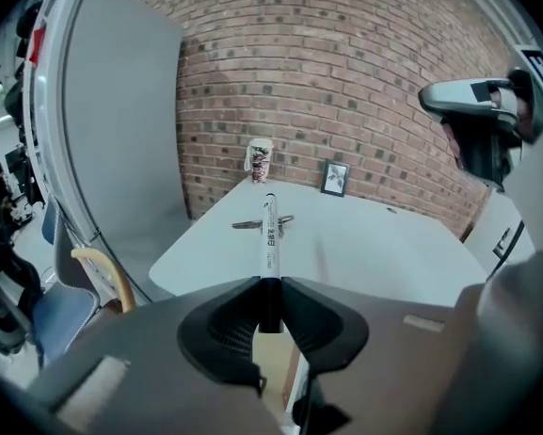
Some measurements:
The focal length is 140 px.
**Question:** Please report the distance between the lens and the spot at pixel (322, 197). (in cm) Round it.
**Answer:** It's 58 centimeters away.

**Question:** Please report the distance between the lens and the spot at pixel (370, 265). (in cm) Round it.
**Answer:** It's 30 centimeters away.

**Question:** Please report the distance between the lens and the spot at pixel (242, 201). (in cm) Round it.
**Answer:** It's 47 centimeters away.

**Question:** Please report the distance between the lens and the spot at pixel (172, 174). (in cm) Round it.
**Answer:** It's 62 centimeters away.

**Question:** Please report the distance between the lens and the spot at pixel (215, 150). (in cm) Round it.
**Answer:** It's 65 centimeters away.

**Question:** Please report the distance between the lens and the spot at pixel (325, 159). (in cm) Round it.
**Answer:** It's 59 centimeters away.

